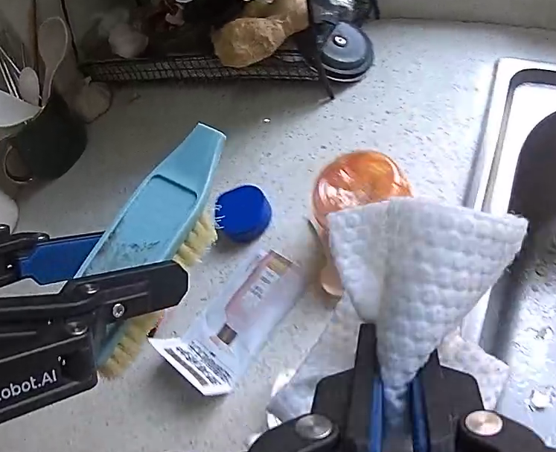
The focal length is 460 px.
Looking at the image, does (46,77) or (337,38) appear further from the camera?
(46,77)

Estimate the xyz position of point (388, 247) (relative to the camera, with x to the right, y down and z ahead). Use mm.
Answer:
(27, 5, 107)

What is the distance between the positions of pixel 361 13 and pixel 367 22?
0.026 m

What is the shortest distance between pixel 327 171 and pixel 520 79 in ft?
0.705

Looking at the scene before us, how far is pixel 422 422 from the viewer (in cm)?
7.6

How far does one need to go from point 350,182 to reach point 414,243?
0.614ft

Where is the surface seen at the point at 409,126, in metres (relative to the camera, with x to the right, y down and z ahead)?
(0.109, -0.084, 0.366)

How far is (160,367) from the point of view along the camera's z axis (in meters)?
0.327

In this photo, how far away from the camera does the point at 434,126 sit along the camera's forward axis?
1.171ft

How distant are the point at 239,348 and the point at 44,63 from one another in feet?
1.494

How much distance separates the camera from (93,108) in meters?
0.571

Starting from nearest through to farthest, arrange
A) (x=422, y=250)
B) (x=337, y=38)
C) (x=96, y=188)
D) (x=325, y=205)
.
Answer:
(x=422, y=250) → (x=325, y=205) → (x=337, y=38) → (x=96, y=188)

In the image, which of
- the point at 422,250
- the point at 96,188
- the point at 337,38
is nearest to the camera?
the point at 422,250

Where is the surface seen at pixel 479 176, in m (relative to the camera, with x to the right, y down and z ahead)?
(0.147, -0.037, 0.311)

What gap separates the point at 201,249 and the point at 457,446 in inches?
5.95

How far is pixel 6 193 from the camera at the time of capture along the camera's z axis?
517 millimetres

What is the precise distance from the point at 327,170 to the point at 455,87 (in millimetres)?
170

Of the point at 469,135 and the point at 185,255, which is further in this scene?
the point at 469,135

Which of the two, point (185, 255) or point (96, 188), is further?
point (96, 188)

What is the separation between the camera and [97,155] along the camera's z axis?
530mm

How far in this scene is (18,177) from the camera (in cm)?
54.2

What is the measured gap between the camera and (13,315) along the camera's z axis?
12.0 cm

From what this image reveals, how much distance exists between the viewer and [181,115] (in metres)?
0.502
